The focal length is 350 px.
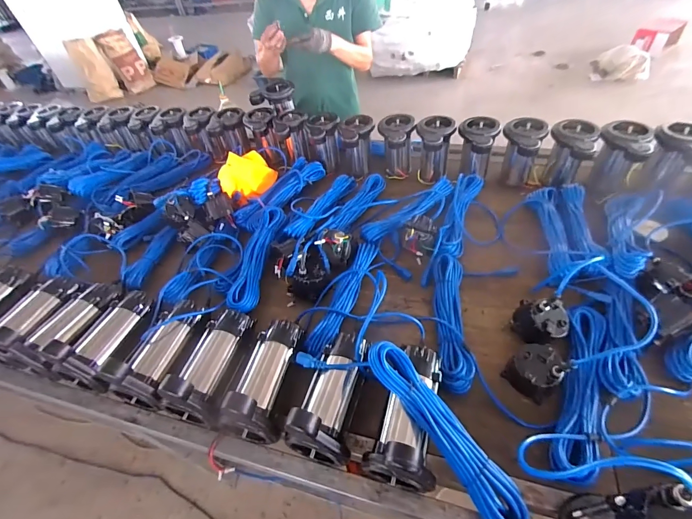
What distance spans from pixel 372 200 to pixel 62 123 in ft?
4.216

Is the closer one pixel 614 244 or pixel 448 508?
pixel 448 508

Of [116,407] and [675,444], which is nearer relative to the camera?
[675,444]

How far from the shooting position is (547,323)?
2.307ft

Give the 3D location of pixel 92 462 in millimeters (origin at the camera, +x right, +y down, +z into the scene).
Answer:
(-959, 768, 1303)

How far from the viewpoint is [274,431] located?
66.4 centimetres

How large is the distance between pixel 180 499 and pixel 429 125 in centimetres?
164.9

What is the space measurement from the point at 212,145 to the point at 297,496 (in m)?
1.380

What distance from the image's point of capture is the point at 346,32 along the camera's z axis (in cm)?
127.9

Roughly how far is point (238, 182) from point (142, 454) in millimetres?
1264

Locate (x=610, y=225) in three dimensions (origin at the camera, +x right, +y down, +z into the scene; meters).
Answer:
(0.686, -0.089, 0.895)

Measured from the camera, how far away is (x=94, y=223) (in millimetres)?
1060

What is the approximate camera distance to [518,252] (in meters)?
0.913

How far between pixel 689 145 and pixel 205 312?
4.207 ft

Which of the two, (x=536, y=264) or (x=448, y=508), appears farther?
(x=536, y=264)

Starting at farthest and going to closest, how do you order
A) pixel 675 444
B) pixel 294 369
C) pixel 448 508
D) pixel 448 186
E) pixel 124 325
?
1. pixel 448 186
2. pixel 124 325
3. pixel 294 369
4. pixel 448 508
5. pixel 675 444

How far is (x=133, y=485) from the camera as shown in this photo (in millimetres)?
1320

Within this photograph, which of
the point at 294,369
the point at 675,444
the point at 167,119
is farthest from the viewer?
the point at 167,119

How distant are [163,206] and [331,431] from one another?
833 millimetres

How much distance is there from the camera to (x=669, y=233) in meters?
0.915

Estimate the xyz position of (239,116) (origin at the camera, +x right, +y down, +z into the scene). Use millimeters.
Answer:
(-391, -522, 1272)

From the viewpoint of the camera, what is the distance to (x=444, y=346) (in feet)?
2.423

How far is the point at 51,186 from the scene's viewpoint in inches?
47.25
